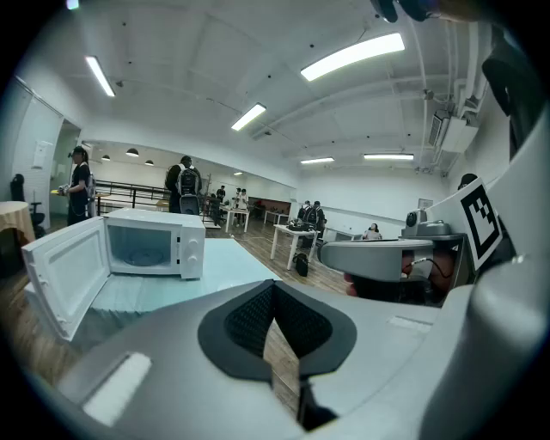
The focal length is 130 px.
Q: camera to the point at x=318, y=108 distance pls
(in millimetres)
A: 2258 mm
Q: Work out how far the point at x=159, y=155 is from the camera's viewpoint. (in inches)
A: 119.9 in
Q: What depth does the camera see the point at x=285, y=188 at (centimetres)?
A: 599.8 cm
